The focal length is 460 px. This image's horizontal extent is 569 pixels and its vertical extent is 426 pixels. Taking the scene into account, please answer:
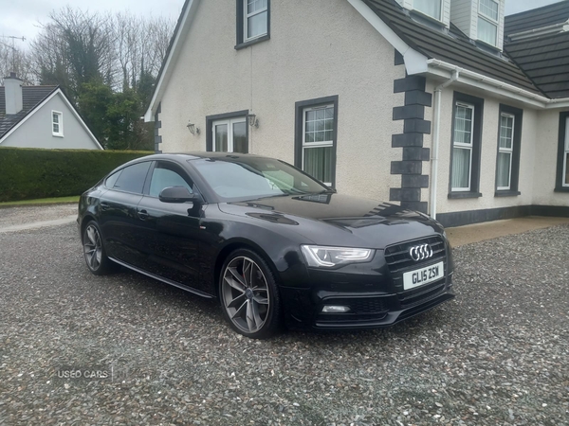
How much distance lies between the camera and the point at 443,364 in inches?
123

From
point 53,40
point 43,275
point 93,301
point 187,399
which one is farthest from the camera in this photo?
point 53,40

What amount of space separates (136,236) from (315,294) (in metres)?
2.38

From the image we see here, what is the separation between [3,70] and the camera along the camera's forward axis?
3903 centimetres

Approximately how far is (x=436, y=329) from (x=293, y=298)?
132cm

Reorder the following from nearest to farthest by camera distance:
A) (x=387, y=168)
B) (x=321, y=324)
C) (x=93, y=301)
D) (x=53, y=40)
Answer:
(x=321, y=324) < (x=93, y=301) < (x=387, y=168) < (x=53, y=40)

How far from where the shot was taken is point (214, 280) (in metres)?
3.88

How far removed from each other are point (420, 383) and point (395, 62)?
643 centimetres

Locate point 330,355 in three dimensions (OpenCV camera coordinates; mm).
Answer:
(329, 1022, 3283)

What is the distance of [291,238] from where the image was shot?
10.9 feet

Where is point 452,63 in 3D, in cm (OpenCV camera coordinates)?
(298, -264, 812)

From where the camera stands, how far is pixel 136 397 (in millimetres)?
2725

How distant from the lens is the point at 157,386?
2.84 m

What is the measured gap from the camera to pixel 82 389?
9.26 feet

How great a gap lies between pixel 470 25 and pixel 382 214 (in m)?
8.97

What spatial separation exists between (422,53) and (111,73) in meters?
35.5

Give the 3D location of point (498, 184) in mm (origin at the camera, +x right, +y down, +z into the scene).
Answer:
(4970, -672, 10656)

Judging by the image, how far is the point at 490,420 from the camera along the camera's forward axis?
8.07 feet

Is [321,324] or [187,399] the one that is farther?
[321,324]

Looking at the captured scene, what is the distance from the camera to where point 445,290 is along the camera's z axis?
12.5 ft

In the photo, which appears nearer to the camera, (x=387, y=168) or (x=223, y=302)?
(x=223, y=302)

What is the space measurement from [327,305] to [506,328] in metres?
1.70
